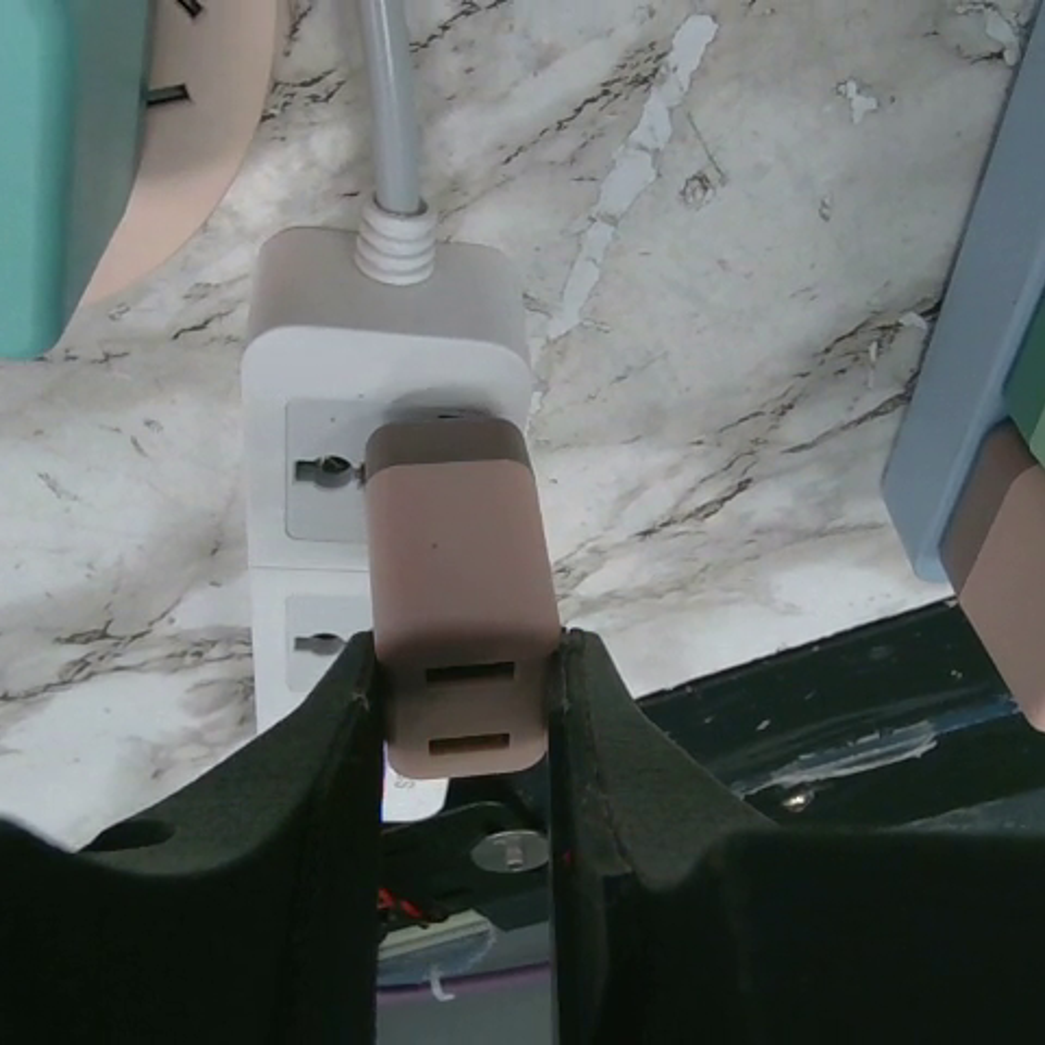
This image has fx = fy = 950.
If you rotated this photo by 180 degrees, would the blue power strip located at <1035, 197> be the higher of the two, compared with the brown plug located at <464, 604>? no
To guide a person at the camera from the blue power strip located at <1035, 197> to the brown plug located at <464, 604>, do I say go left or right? left
